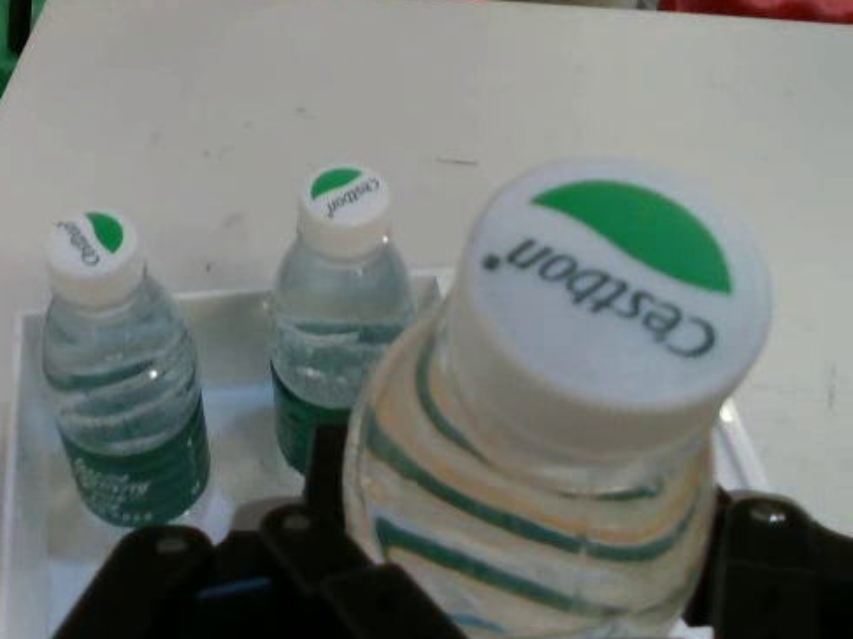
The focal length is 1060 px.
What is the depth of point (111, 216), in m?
0.360
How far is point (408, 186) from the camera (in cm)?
63.9
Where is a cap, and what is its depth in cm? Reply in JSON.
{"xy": [93, 255], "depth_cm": 35.0}
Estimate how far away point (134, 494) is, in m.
0.433
